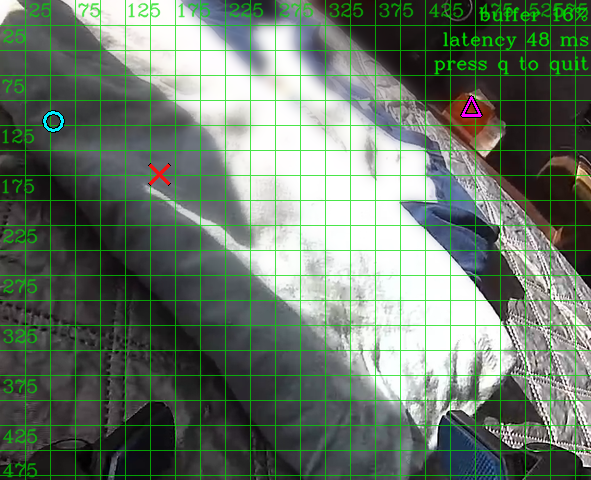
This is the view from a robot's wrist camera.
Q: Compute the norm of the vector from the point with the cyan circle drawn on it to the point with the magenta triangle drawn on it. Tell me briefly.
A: My estimate is 1013 millimetres.
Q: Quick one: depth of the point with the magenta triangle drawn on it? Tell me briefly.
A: Roughly 1065 millimetres.
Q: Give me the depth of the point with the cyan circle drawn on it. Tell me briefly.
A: I'd say 188 millimetres.
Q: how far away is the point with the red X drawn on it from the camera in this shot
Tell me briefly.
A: I'd say 205 millimetres.
